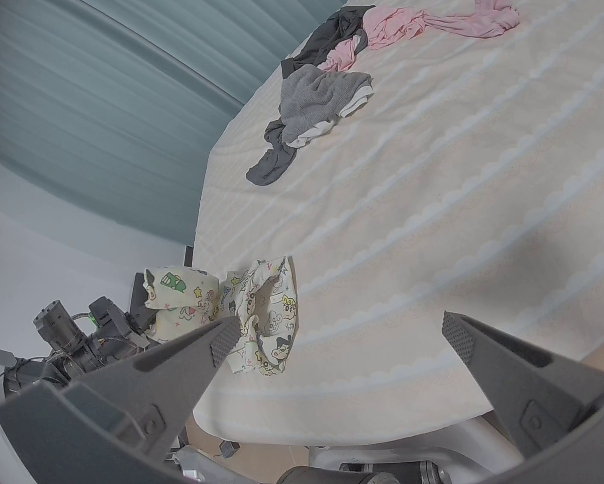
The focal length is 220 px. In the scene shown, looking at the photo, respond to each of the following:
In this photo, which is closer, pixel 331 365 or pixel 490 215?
pixel 490 215

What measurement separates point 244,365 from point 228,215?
1.507ft

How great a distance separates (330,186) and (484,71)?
0.323 meters

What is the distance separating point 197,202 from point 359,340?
2.128 m

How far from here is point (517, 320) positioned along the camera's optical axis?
0.446 feet

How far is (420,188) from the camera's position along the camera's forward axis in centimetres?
24.5

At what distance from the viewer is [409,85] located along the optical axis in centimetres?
29.1

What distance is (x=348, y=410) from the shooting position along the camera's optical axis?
0.791 ft

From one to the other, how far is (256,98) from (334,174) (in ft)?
3.098

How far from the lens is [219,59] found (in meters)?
1.057

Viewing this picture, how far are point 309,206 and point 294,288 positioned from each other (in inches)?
5.97

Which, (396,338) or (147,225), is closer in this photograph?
(396,338)

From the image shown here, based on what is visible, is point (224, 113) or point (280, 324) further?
point (224, 113)

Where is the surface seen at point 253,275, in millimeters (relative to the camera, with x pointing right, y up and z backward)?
(-87, -61, -396)

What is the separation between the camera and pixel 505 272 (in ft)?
0.505

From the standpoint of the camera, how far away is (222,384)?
18.38 inches

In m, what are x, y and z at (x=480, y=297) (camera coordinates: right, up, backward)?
(0.171, -0.061, -0.167)

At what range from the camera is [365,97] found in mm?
362

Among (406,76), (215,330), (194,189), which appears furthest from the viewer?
(194,189)

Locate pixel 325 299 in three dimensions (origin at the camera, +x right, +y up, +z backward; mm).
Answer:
(34, -85, -316)

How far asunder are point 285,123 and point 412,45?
0.350 meters

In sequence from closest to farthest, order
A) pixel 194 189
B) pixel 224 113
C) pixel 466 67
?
pixel 466 67
pixel 224 113
pixel 194 189

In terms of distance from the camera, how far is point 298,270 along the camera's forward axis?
14.83 inches
